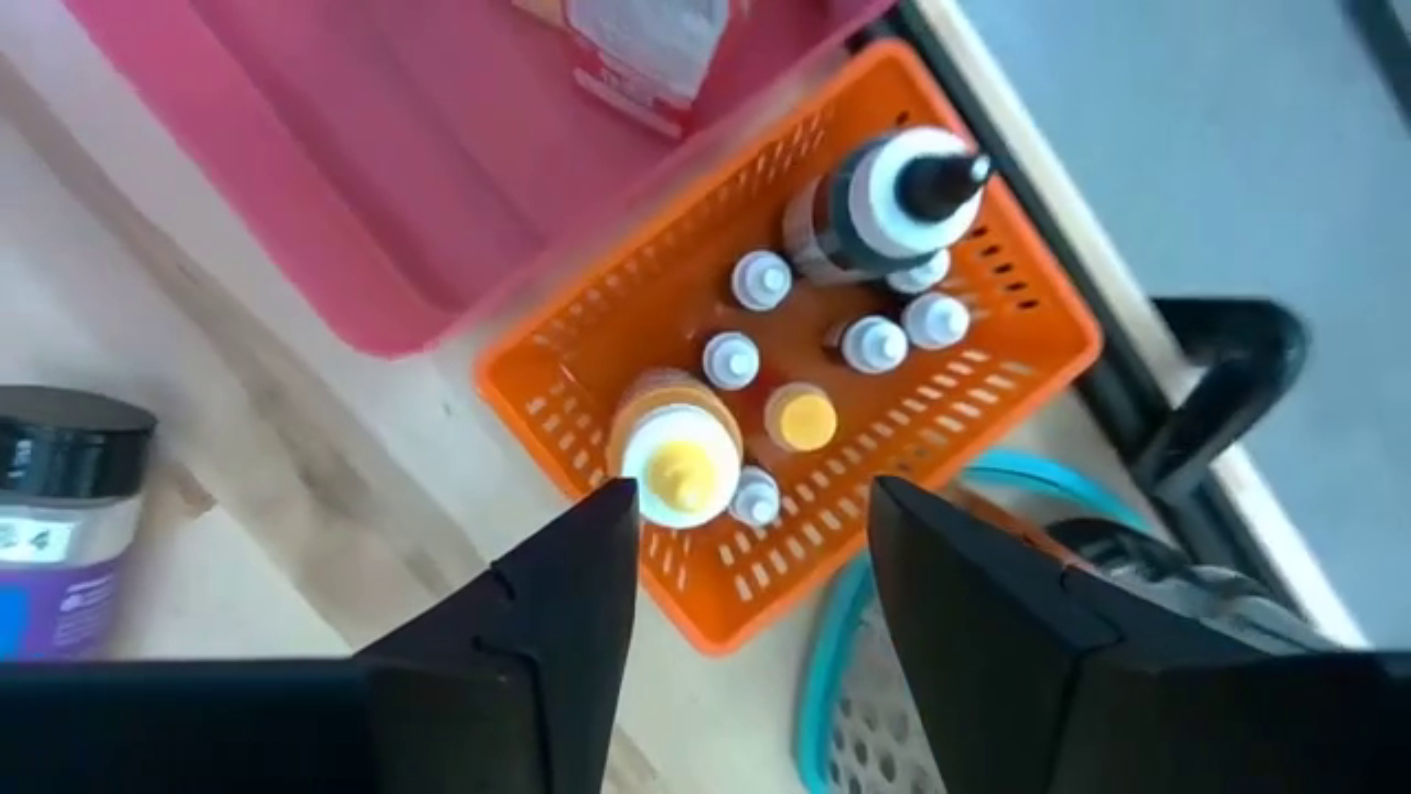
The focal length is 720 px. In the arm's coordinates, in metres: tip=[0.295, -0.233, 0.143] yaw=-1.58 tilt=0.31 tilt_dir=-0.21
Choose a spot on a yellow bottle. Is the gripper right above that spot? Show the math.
Yellow bottle: at (680, 451)
Going straight down, the gripper lands at: (734, 466)
Gap right in the image ≈ -0.012 m
Gap up in the image ≈ 0.004 m
Image right, in the arm's axes = (cos(yaw), sin(yaw)) = (cos(-1.58), sin(-1.58)) = (-0.009, -1.000)
Image up, in the arm's axes = (-sin(yaw), cos(yaw)) = (1.000, -0.009)
Move = gap right · image right + gap up · image up = -0.012 · (-0.009, -1.000) + 0.004 · (1.000, -0.009) = (0.004, 0.012) m
Target = tip + move = (0.295, -0.233) + (0.004, 0.012) = (0.299, -0.221) m
Distance to move = √(0.004² + 0.012²) = 0.013 m
Lined up (within 0.02 m)? 0.013 < 0.02, so yes
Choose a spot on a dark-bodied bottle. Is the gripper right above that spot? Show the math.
Dark-bodied bottle: at (871, 201)
Going straight down, the gripper lands at: (734, 466)
Gap right in the image ≈ 0.031 m
Gap up in the image ≈ 0.060 m
Image right, in the arm's axes = (cos(yaw), sin(yaw)) = (cos(-1.58), sin(-1.58)) = (-0.009, -1.000)
Image up, in the arm's axes = (-sin(yaw), cos(yaw)) = (1.000, -0.009)
Move = gap right · image right + gap up · image up = 0.031 · (-0.009, -1.000) + 0.060 · (1.000, -0.009) = (0.060, -0.032) m
Target = tip + move = (0.295, -0.233) + (0.060, -0.032) = (0.355, -0.265) m
Distance to move = √(0.060² + (-0.032)²) = 0.068 m
Lined up (within 0.02 m)? 0.068 ≥ 0.02, so no
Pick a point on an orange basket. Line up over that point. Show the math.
Orange basket: at (1004, 365)
Going straight down, the gripper lands at: (734, 466)
Gap right in the image ≈ 0.096 m
Gap up in the image ≈ 0.023 m
Image right, in the arm's axes = (cos(yaw), sin(yaw)) = (cos(-1.58), sin(-1.58)) = (-0.009, -1.000)
Image up, in the arm's axes = (-sin(yaw), cos(yaw)) = (1.000, -0.009)
Move = gap right · image right + gap up · image up = 0.096 · (-0.009, -1.000) + 0.023 · (1.000, -0.009) = (0.022, -0.096) m
Target = tip + move = (0.295, -0.233) + (0.022, -0.096) = (0.317, -0.329) m
Distance to move = √(0.022² + (-0.096)²) = 0.098 m
Lined up to begin with (within 0.02 m)? 0.098 ≥ 0.02, so no
